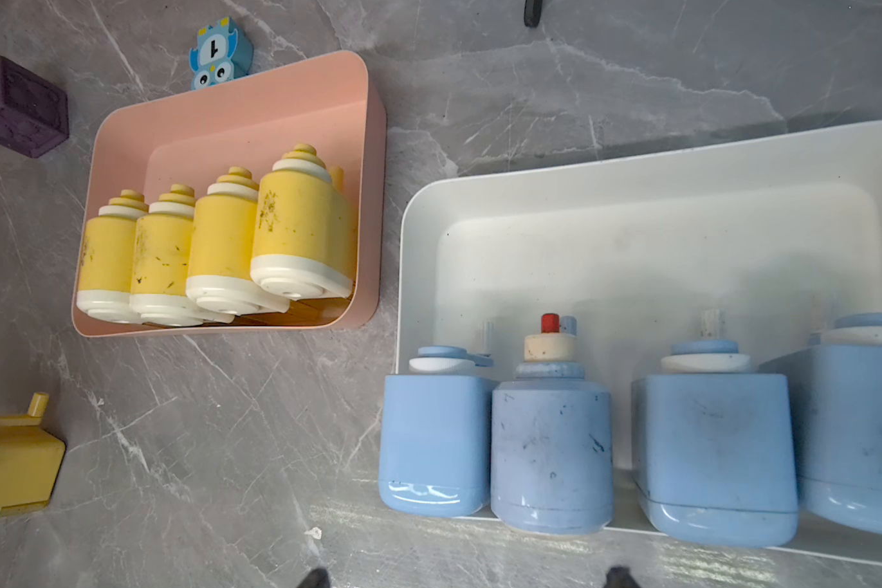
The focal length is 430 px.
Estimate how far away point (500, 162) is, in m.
0.30
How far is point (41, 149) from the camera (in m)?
0.46
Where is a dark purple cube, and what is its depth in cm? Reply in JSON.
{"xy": [15, 109], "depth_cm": 41.5}
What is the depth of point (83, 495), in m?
0.38
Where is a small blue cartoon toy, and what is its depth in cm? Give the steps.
Location: (221, 60)
Opposite edges: (189, 59), (250, 42)
Apparent size = sqrt((250 - 189)^2 + (59 - 42)^2) = 63 px
Real size: about 5.7 cm
Distance = focal length * real size / apparent size = 430 * 5.7 / 63 = 38.9 cm
